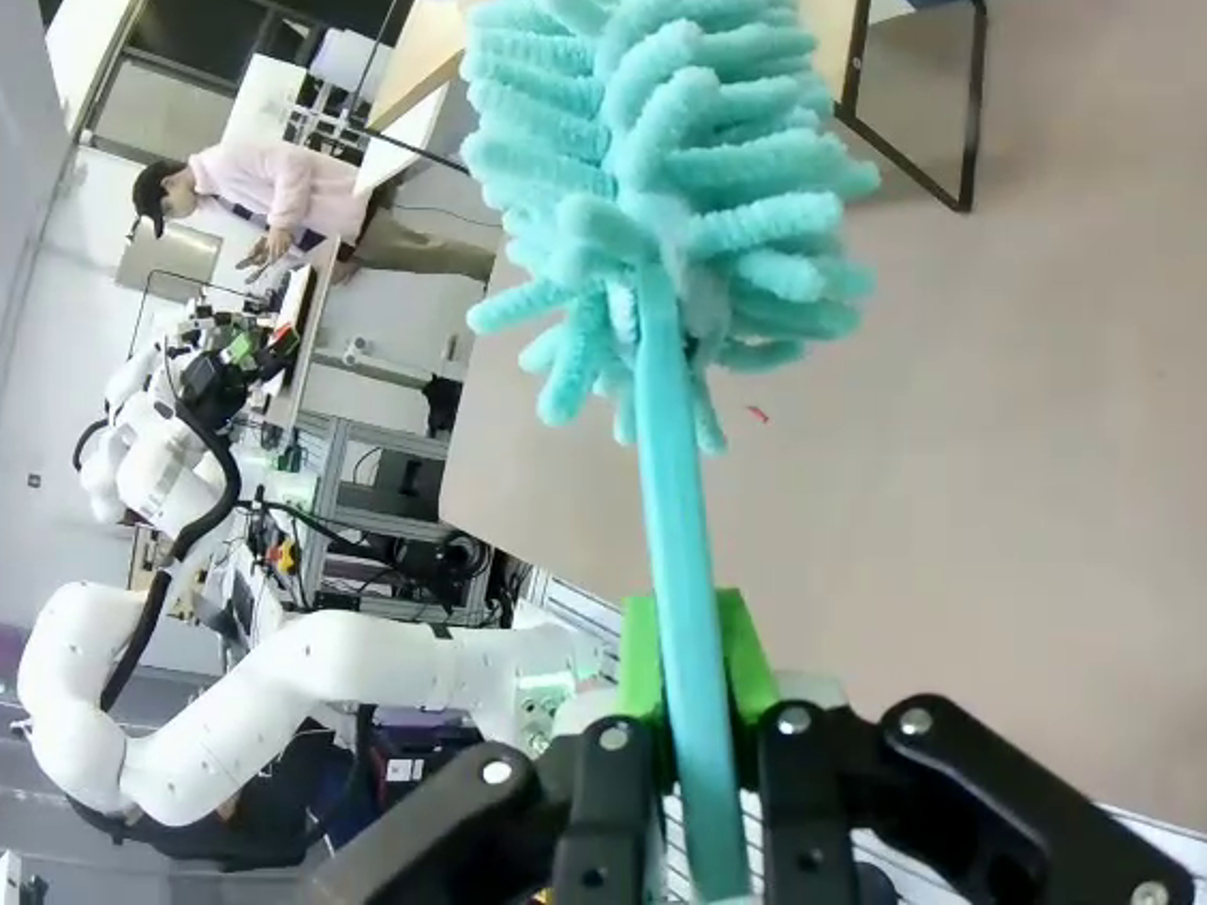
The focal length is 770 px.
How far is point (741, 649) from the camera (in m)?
0.14
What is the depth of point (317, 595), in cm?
223.7
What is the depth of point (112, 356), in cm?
506.2
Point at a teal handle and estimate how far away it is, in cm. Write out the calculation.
Location: (664, 422)
Edge pixels: (654, 586), (711, 579)
Span in pixels = √((711 - 654)² + (586 - 579)²) = 57 px
True span ≈ 1.0 cm
Distance from the camera = focal length × true span / span in pixels = 770 × 1.0 / 57 = 13.5 cm
